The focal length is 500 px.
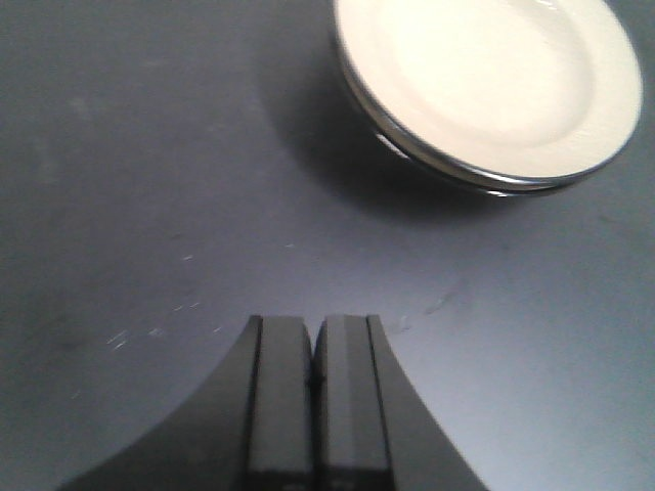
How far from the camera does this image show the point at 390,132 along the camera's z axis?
31.1 cm

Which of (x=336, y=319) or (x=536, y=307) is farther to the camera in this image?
(x=536, y=307)

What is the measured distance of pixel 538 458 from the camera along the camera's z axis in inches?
12.13

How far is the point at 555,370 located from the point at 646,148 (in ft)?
0.733

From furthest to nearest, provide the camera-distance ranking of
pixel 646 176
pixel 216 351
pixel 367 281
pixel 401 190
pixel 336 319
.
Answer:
pixel 646 176
pixel 401 190
pixel 367 281
pixel 216 351
pixel 336 319

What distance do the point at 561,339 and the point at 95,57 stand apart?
0.383 metres

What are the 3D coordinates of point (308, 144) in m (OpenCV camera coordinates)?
(-0.005, -0.058, 0.372)

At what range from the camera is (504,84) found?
14.60 inches

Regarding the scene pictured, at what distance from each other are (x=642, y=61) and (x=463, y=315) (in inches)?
12.96

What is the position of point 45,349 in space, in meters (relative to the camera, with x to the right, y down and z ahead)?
(-0.149, 0.070, 0.284)

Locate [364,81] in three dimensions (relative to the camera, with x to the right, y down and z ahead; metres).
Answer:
(0.032, -0.092, 0.327)

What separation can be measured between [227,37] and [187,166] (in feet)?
0.404

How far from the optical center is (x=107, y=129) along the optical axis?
0.350 m

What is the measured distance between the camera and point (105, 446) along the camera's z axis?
0.269m

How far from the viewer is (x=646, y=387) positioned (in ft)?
1.115

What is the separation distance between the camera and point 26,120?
0.342 m

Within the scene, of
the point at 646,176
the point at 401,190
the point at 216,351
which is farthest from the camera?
the point at 646,176

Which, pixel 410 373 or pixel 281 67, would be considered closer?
pixel 410 373

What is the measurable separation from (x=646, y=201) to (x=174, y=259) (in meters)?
0.366

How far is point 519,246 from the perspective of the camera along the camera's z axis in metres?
0.369

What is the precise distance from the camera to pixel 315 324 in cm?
31.4

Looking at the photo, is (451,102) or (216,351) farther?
(451,102)

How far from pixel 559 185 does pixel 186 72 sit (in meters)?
0.272
